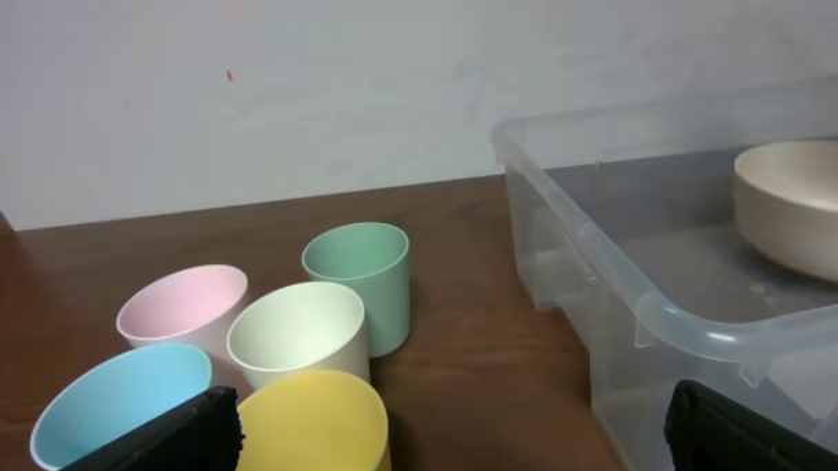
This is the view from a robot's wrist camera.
Which way, up or down in its own camera frame, should the end effector shift to point directly at the yellow cup near (313, 417)?
Answer: down
What left-right shift would put the TCP in line with the yellow cup near (313, 417) in metres? Digits only. Count right as positive.
Answer: -0.066
Forward gap along the gripper's pointing direction between gripper tips and the yellow cup near (313, 417) in metres? Digits only.
Answer: 0.095
